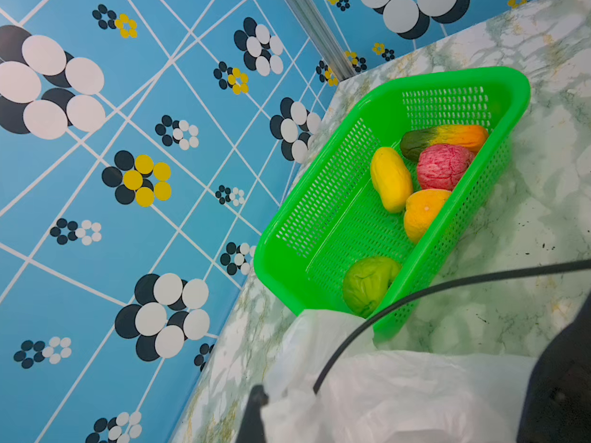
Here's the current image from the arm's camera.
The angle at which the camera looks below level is 35°.
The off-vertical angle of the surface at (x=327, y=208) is 10°.
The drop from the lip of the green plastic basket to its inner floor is 9 centimetres.
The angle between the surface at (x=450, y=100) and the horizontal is 77°.
